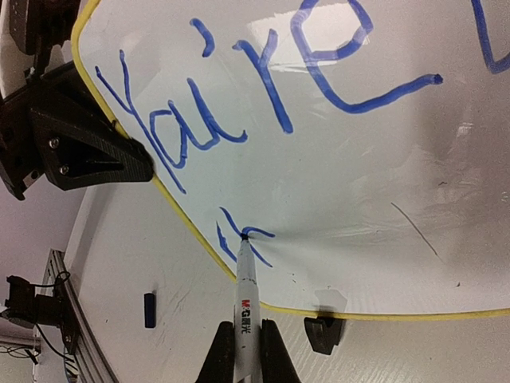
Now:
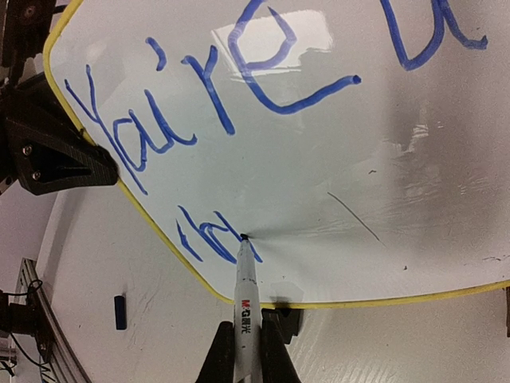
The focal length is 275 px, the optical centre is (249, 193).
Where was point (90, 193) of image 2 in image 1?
[121, 186]
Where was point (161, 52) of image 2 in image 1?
[208, 35]
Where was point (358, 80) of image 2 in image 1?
[440, 81]
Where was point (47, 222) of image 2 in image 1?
[76, 214]
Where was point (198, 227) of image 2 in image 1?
[240, 230]
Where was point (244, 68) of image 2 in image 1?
[309, 57]
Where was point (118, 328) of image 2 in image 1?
[146, 326]
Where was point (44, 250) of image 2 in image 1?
[72, 243]
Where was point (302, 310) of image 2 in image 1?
[344, 320]
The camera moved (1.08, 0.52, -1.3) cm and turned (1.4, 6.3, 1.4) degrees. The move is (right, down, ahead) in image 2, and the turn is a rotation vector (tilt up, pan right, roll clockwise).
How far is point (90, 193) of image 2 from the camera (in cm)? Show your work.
Same point in image 1: (121, 186)
Lens distortion: too large to triangulate
Depth ≈ 44.0 cm
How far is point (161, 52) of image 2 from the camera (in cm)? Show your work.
Same point in image 1: (208, 35)
Lens distortion: too large to triangulate
Depth ≈ 9.5 cm
